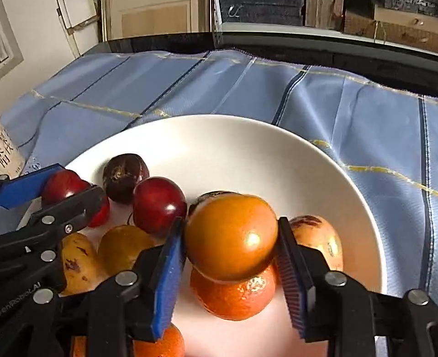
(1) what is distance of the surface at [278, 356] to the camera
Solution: 13.3 centimetres
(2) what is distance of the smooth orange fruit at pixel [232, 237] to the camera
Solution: 9.9 centimetres
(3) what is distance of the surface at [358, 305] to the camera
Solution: 6.2 centimetres
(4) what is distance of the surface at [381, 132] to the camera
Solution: 24.8 centimetres
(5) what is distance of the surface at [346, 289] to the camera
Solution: 6.9 centimetres
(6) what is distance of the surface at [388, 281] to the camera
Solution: 15.4 centimetres
